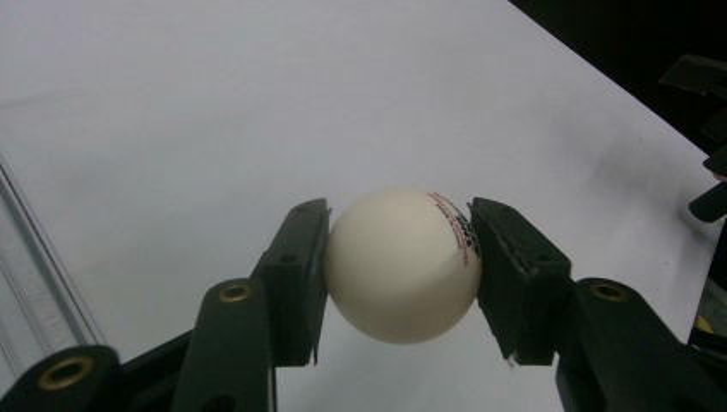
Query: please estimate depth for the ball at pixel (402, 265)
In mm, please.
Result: 70 mm
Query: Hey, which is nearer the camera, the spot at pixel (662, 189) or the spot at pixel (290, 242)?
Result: the spot at pixel (290, 242)
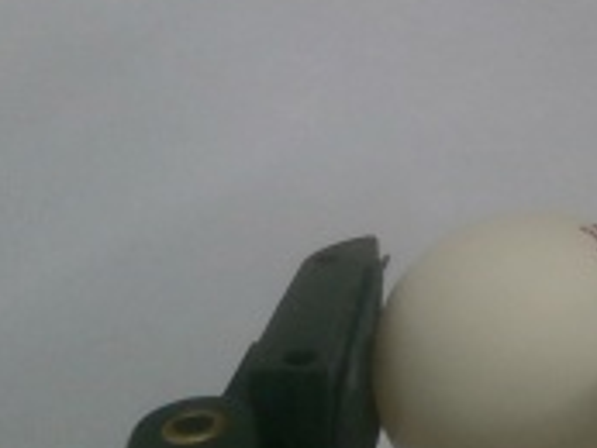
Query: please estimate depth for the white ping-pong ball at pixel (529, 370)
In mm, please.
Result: 68 mm
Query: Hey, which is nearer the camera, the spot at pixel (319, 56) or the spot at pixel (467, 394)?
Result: the spot at pixel (467, 394)
